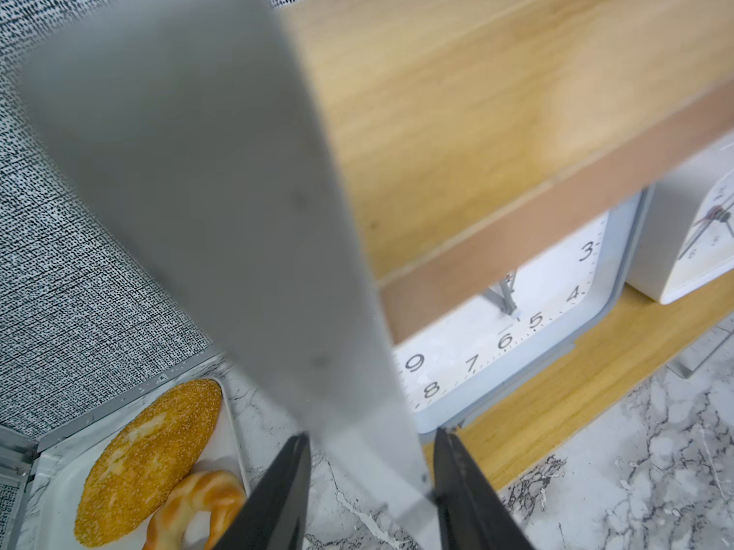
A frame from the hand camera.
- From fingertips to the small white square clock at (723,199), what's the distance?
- approx. 215mm
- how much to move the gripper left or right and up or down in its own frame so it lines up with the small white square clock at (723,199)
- 185mm to the right, then 42mm up
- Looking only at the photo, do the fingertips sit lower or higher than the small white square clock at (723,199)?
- lower
